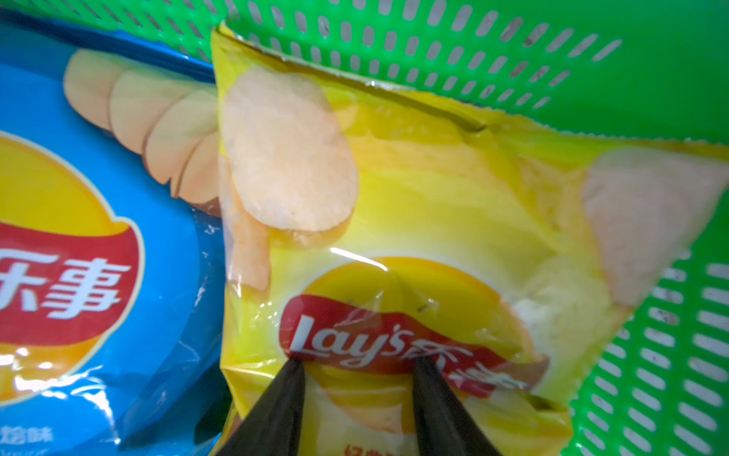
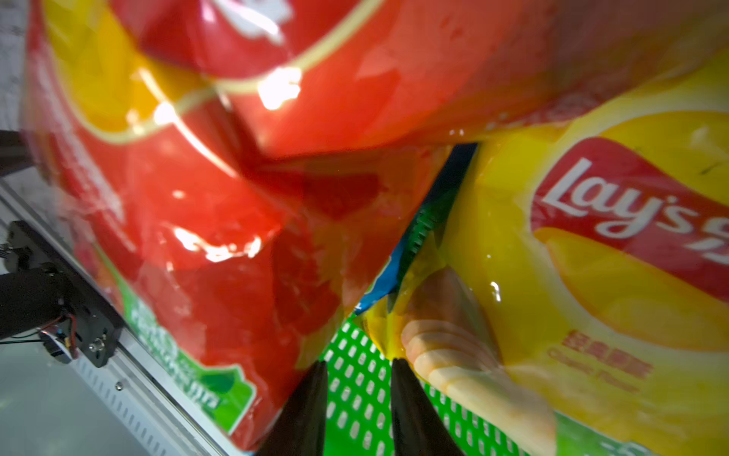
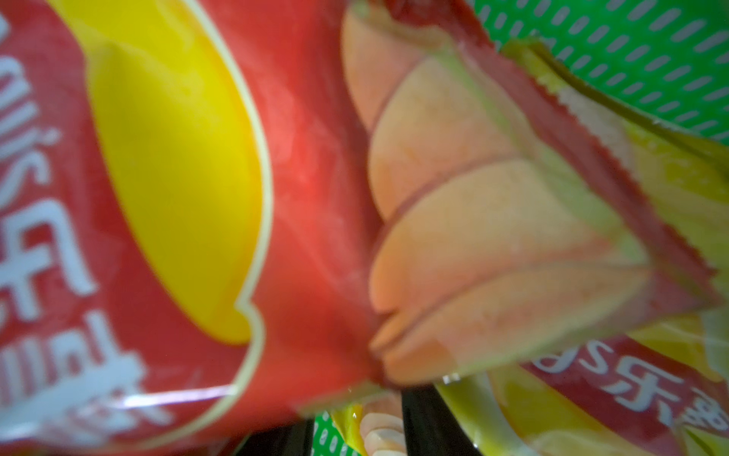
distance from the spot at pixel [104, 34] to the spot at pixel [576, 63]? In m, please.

0.144 m

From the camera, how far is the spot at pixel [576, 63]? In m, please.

0.096 m

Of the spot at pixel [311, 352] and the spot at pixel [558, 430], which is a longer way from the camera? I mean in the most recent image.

the spot at pixel [558, 430]

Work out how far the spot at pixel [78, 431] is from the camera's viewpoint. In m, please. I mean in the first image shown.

0.082 m

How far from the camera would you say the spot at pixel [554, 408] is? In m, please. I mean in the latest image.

0.088 m

